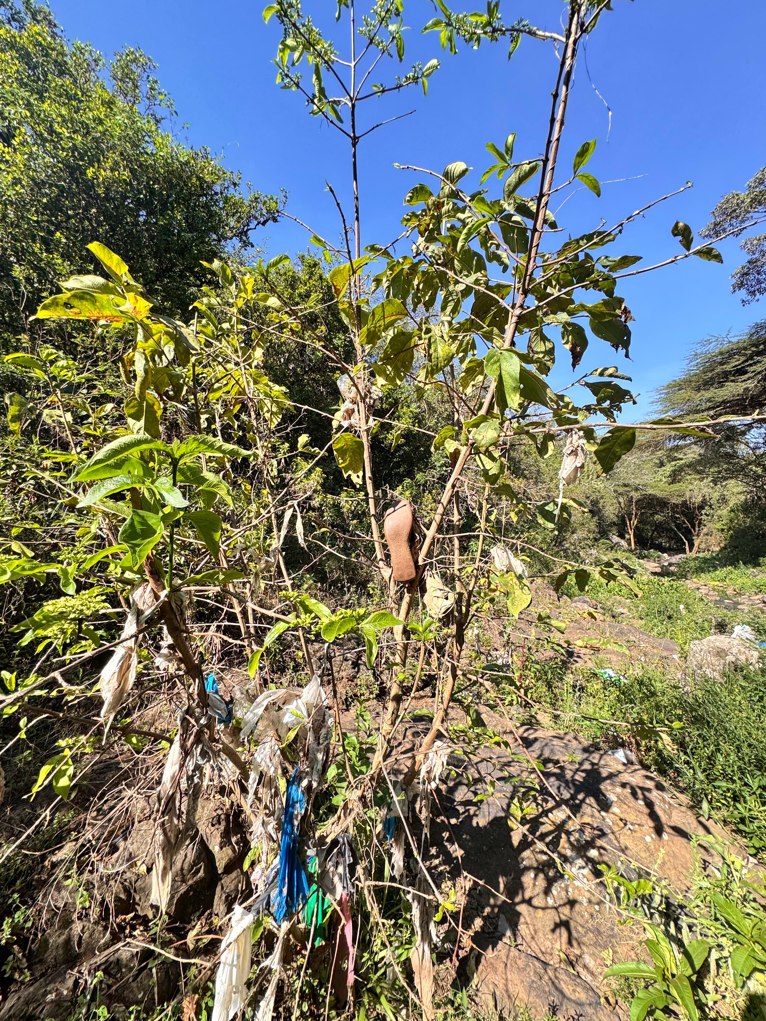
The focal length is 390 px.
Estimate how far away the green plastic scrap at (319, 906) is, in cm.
90.4
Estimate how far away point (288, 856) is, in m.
0.79
